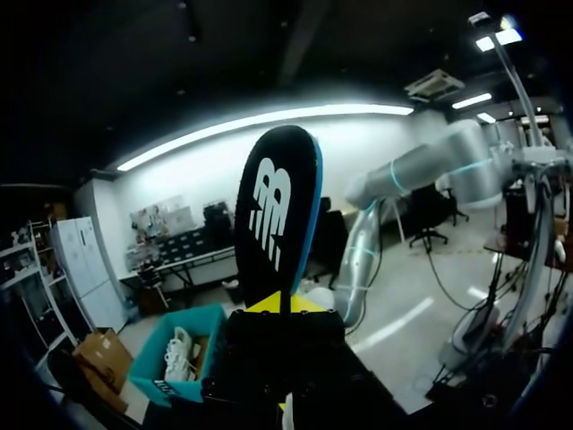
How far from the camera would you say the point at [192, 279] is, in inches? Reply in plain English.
The point at [192, 279] sits 115.2 inches from the camera.
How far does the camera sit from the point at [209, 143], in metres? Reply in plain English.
The point at [209, 143] sits 2.854 metres from the camera.
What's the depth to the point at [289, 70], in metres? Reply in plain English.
Relative to the camera, the point at [289, 70] sits at a depth of 2.043 metres.
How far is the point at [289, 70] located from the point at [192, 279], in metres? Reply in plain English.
Measured point to point, the point at [289, 70] and the point at [192, 279] are 3.684 metres apart.
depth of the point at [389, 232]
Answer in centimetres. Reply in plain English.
From where the picture was taken, the point at [389, 232] is about 328.1 centimetres away.
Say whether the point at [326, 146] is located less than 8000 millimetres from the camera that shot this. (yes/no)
Yes
